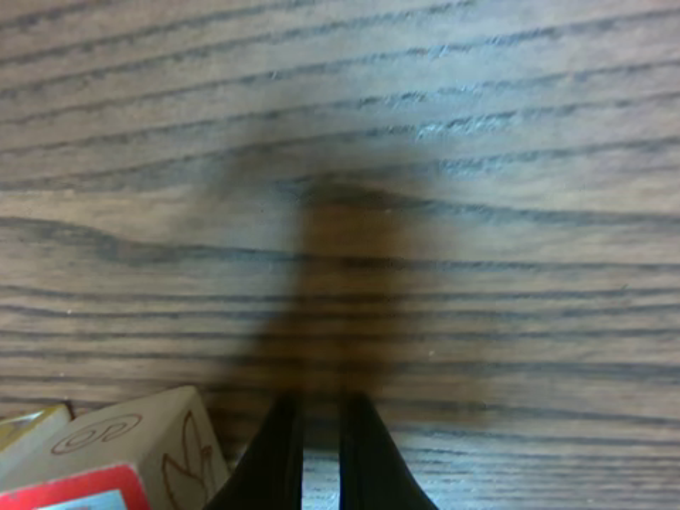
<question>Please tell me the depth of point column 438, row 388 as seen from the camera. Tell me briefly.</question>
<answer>Roughly 9.7 centimetres.</answer>
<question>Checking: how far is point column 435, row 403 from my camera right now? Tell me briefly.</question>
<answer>Close to 9.8 centimetres.</answer>
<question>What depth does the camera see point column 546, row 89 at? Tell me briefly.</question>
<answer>That's 8.9 centimetres.</answer>
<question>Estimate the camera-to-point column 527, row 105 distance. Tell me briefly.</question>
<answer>9.0 centimetres.</answer>
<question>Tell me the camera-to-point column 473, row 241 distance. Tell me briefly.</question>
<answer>Roughly 9.3 centimetres from the viewpoint.</answer>
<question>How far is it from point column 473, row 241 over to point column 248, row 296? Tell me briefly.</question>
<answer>Best guess: 4.7 centimetres.</answer>
